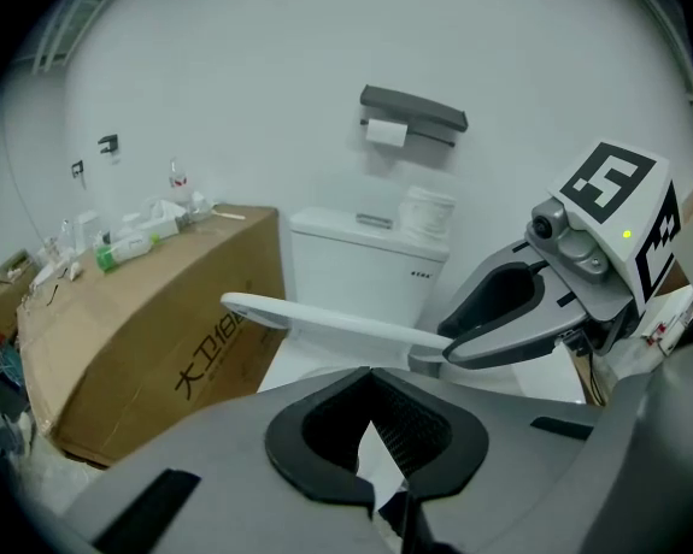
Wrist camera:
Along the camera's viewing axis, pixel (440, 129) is 400 millimeters out.
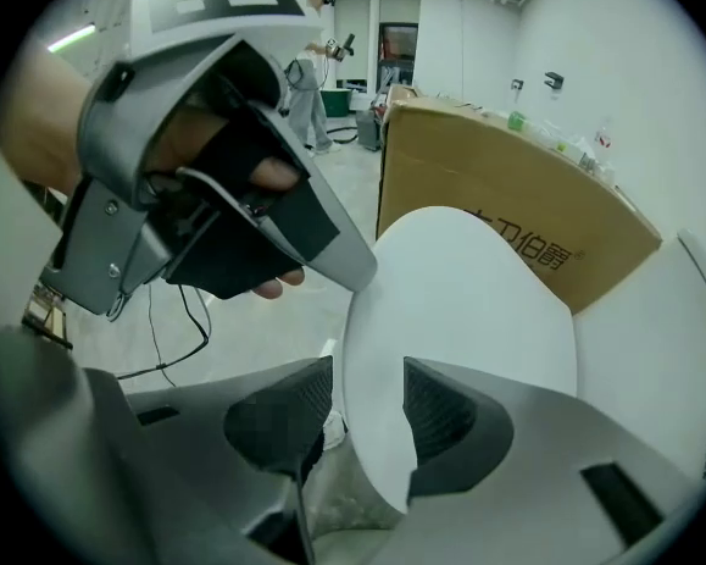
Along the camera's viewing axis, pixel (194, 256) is 91 millimeters out.
